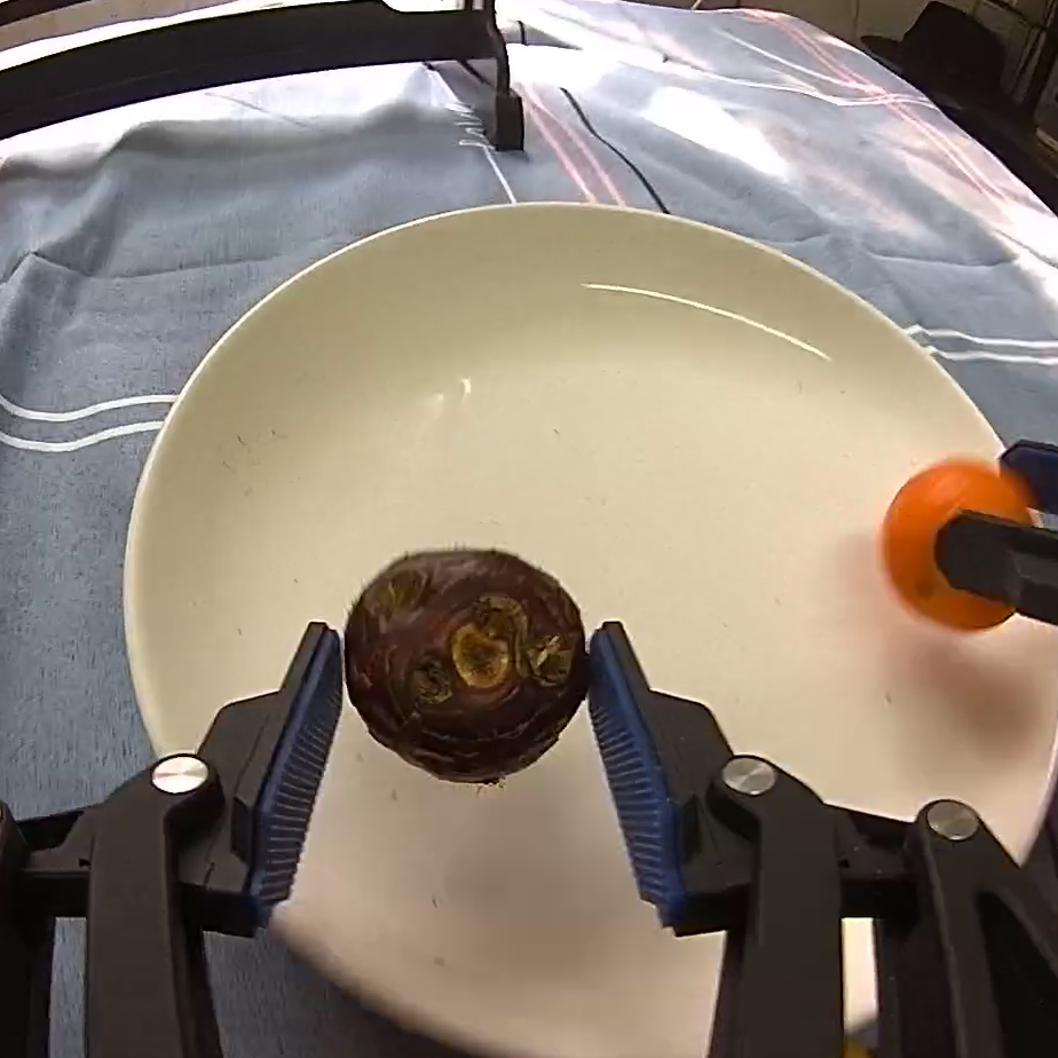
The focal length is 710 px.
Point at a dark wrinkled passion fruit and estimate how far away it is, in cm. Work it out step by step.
Position in the image: (460, 645)
Edge pixels: (345, 666), (586, 666)
Size in the image = 586 − 345 = 241 px
Actual size ≈ 3.8 cm
Distance = focal length × actual size ÷ size in the image = 710 × 3.8 ÷ 241 = 11.2 cm
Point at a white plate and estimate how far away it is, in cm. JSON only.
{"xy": [652, 407], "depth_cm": 22.0}
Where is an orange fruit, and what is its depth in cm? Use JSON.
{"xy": [963, 484], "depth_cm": 13.7}
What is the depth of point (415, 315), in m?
0.221
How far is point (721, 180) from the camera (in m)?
0.343
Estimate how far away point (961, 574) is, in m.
0.126
